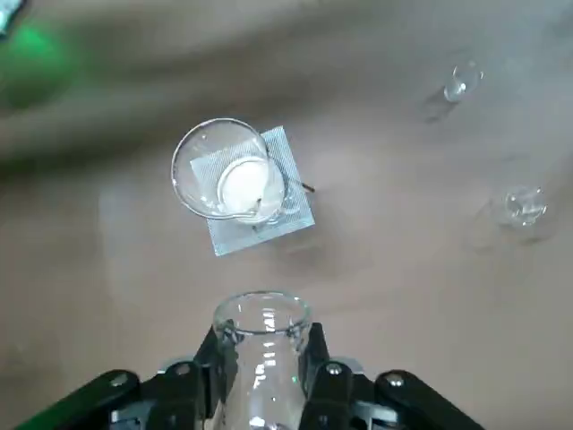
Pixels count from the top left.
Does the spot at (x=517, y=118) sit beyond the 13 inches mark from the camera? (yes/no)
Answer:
Yes
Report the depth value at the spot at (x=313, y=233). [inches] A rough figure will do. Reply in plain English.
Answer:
That's 21 inches.
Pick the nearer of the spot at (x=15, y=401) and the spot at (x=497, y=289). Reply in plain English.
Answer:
The spot at (x=497, y=289) is closer.
